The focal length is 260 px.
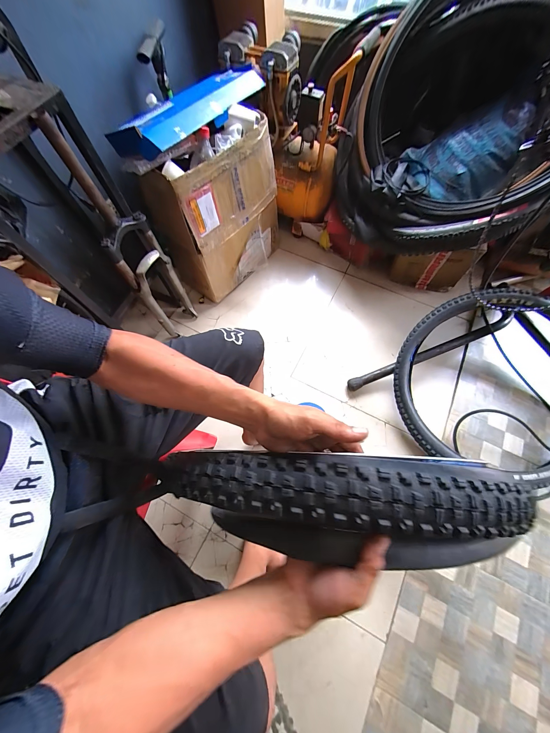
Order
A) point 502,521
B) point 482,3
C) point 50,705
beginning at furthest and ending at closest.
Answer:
point 482,3 > point 502,521 > point 50,705

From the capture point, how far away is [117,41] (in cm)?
71.9

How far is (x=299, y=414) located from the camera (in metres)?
0.283

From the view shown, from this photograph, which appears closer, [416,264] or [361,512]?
[361,512]

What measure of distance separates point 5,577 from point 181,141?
0.932 metres

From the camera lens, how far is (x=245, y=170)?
84.4cm

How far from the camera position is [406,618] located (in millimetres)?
749

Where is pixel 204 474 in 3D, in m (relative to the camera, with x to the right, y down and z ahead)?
(-0.089, 0.136, 0.322)

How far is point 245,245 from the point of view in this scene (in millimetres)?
1018

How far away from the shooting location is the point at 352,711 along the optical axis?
2.124ft

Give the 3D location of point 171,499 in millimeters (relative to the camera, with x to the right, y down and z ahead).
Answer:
(-350, 450, 865)

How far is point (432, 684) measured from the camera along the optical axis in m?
0.701

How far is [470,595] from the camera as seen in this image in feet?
2.507

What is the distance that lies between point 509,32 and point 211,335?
1.170 metres

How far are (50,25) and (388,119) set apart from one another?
1.081 m

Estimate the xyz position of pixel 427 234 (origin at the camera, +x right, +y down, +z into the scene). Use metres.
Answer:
(0.519, -0.450, 0.871)

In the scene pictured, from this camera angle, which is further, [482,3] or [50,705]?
[482,3]

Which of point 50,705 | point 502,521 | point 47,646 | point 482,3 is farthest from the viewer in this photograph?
point 482,3

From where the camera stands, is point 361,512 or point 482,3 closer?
point 361,512

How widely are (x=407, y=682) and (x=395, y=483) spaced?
887 millimetres

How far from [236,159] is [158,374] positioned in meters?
0.815

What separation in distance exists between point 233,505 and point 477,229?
103.6cm

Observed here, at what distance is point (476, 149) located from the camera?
813mm
